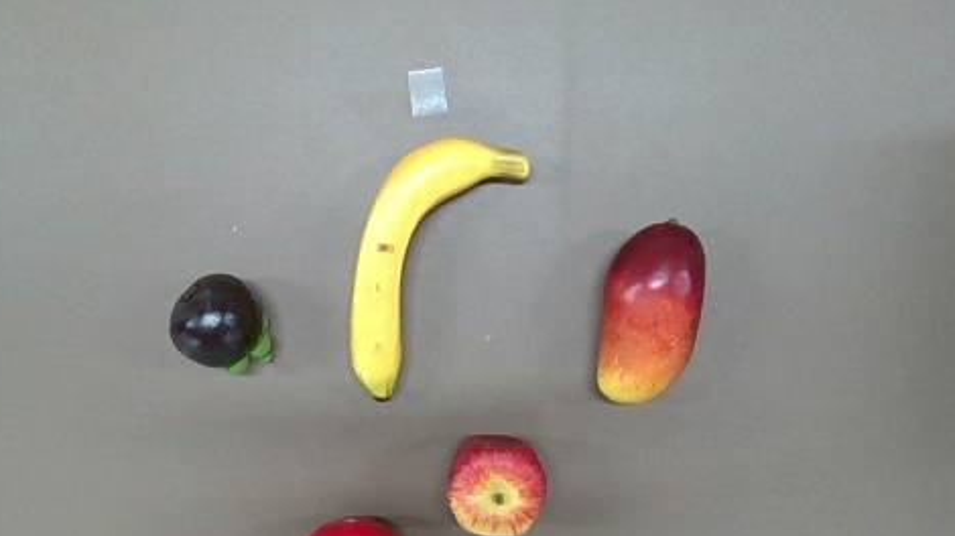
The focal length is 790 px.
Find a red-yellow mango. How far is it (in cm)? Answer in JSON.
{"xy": [649, 313], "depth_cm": 49.3}
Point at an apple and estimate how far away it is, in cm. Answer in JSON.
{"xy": [496, 484], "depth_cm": 51.3}
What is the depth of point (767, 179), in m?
0.53
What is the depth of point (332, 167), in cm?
54.1
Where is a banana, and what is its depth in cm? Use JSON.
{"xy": [395, 252], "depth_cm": 51.2}
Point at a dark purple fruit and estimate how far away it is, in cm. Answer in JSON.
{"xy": [216, 321], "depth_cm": 50.5}
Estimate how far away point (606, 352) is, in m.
0.52
